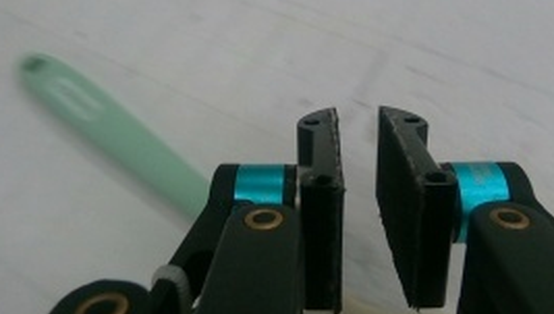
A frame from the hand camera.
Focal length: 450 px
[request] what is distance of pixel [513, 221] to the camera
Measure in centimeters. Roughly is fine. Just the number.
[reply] 6
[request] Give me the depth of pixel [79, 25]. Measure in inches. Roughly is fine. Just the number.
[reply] 7
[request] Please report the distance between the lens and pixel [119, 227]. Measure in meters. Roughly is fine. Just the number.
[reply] 0.13
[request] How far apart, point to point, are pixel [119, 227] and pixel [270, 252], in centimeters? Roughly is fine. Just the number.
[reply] 8
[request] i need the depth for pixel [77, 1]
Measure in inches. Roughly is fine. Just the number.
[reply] 7
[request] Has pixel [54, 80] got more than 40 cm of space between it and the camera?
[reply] No.
